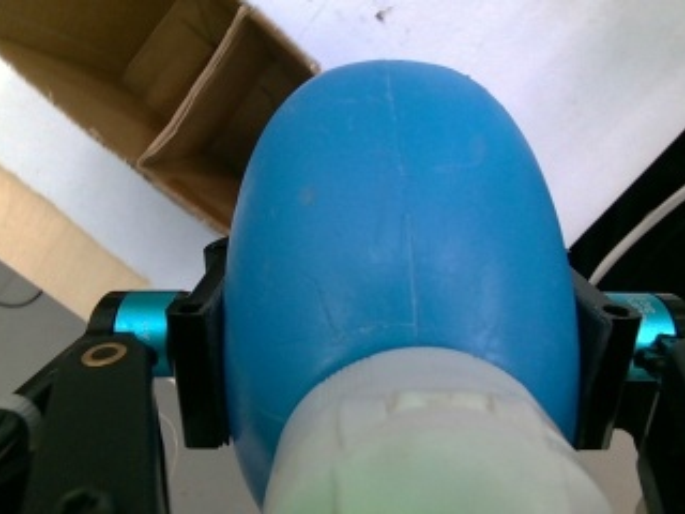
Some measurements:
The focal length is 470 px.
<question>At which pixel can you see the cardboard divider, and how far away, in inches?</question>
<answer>(198, 91), 9.0 inches</answer>
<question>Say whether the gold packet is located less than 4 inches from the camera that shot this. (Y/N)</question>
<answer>No gold packet in view, so I can't say.</answer>
